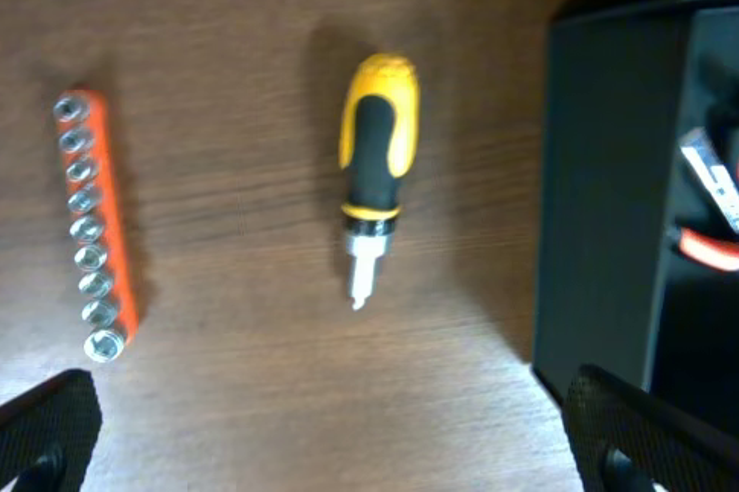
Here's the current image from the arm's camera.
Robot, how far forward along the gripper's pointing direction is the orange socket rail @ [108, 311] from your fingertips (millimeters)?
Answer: About 111mm
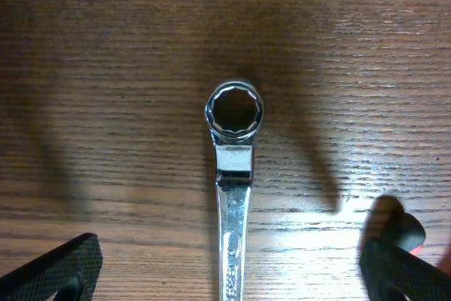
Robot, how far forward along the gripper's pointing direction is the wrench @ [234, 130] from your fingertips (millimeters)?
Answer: About 16mm
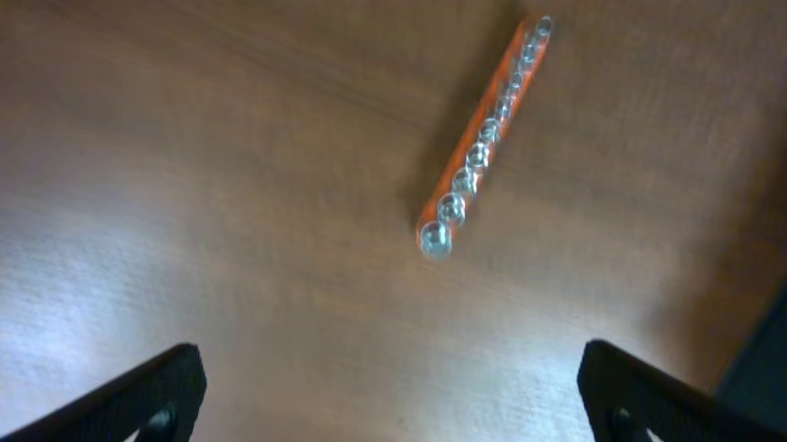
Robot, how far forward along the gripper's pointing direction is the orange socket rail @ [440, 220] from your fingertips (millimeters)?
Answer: About 109mm
